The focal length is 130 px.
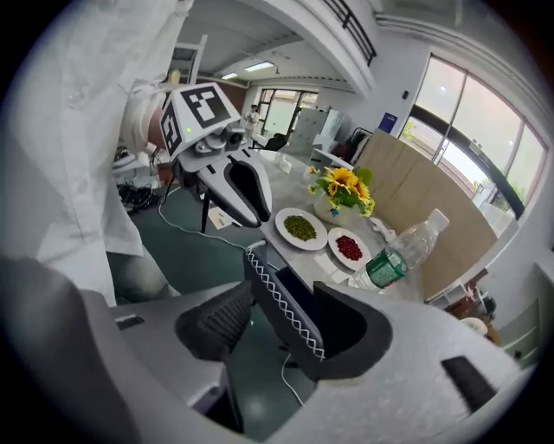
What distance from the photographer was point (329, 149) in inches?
110.51

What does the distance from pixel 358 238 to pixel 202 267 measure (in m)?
1.03

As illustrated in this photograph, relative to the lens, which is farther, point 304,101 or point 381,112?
point 304,101

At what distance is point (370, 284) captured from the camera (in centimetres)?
20.5

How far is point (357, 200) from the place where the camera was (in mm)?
338

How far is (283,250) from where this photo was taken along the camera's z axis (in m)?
0.29

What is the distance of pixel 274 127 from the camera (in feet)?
15.33

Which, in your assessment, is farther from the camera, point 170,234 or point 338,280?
point 170,234

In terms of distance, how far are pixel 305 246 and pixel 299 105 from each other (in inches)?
207.61

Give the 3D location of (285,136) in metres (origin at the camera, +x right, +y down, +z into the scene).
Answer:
(0.161, -1.728, 2.559)

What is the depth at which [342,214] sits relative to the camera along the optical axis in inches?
15.58

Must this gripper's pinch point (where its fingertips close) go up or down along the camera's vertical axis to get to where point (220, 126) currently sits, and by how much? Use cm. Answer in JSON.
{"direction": "up", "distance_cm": 16.2}

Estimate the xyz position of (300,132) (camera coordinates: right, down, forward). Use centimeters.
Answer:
(64.7, -237.6, 327.8)

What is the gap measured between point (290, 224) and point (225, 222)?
1.05 metres

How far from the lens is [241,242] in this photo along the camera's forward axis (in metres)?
1.15

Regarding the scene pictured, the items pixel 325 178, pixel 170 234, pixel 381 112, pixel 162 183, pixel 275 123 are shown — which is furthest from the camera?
pixel 275 123

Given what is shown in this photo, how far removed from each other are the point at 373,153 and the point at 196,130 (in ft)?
2.95

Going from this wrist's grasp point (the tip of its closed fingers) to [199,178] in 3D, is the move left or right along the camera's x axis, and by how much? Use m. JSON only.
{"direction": "left", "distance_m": 0.085}

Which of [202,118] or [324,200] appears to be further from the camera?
[324,200]

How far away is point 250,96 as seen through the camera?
4.70 metres

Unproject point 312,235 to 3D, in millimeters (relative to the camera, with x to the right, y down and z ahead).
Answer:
(94, 49, 342)

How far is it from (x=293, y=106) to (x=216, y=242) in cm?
514.1

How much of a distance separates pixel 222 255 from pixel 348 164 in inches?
89.32

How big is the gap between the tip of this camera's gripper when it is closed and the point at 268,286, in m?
0.04

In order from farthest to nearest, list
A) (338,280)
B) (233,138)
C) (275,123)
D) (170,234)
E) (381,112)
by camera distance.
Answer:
(275,123) → (381,112) → (170,234) → (338,280) → (233,138)

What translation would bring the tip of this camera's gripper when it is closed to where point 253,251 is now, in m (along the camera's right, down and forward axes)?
(-0.027, -0.005, 0.068)

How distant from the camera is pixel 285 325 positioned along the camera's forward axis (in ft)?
0.44
